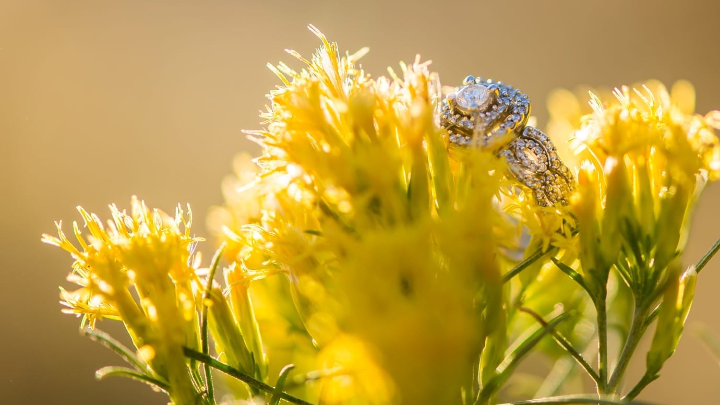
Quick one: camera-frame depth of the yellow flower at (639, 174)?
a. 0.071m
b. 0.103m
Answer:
b. 0.103m
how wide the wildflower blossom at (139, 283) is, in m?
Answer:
0.016m
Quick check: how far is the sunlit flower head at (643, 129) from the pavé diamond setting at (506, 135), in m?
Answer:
0.016m
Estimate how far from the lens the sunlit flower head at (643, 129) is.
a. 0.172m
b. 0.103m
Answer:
b. 0.103m
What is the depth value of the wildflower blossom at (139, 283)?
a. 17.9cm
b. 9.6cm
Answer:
b. 9.6cm
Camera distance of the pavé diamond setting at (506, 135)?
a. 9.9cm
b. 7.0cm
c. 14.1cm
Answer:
a. 9.9cm
